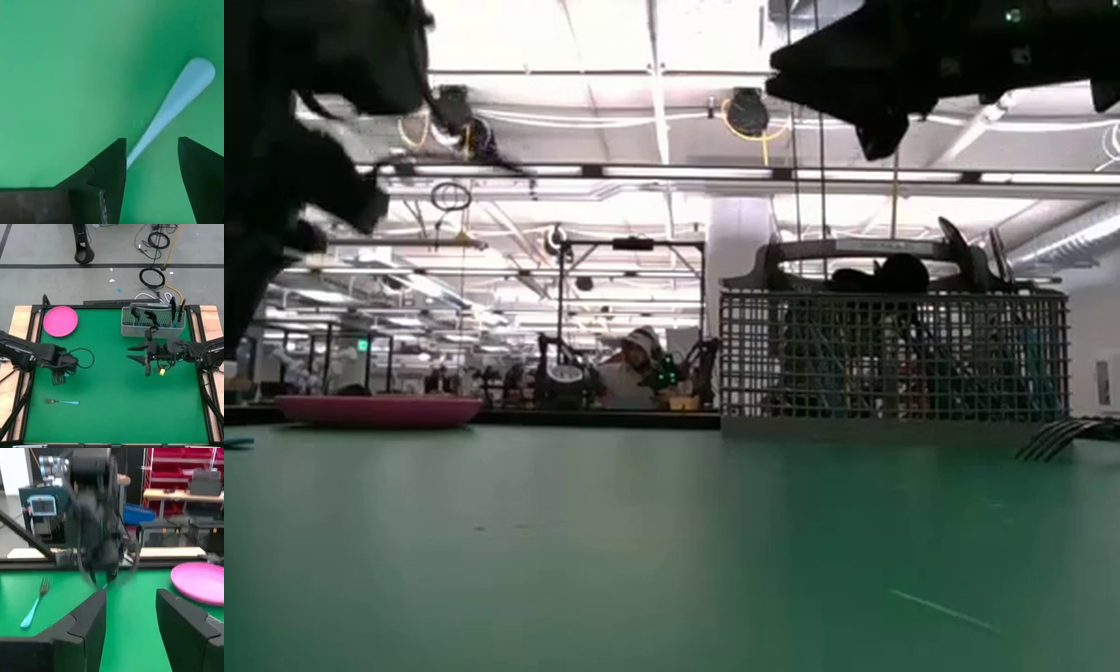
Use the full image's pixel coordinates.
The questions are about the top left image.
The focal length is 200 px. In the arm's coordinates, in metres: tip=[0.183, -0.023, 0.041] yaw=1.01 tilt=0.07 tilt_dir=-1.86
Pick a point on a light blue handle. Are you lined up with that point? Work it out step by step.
Light blue handle: pixel (174, 106)
Going straight down, the gripper lands at: (152, 116)
Offset right in the image ~ 0.015 m
Offset up in the image ~ 0.010 m
Image right, in the arm's axes = (cos(yaw), sin(yaw)) = (cos(1.01), sin(1.01)) = (0.532, 0.847)
Image up, in the arm's axes = (-sin(yaw), cos(yaw)) = (-0.847, 0.532)
Move = offset right * image right + offset up * image up = 0.015 * (0.532, 0.847) + 0.010 * (-0.847, 0.532) = (0.000, 0.018) m
Target = tip + move = (0.183, -0.023) + (0.000, 0.018) = (0.183, -0.005) m
Distance to move = sqrt(0.000**2 + 0.018**2) = 0.018 m
Lined up (within 0.02 m)? 0.018 < 0.02, so yes
